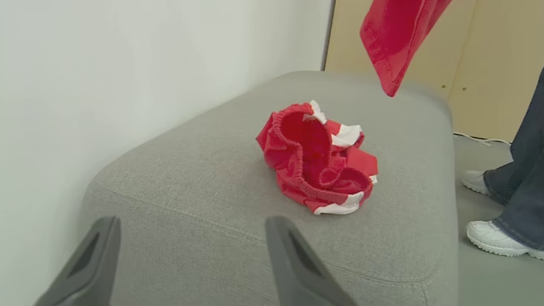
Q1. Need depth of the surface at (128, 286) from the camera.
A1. About 0.515m from the camera.

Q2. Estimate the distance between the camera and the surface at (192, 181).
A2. 0.510m or so.

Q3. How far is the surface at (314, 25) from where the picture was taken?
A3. Looks like 1.535m.

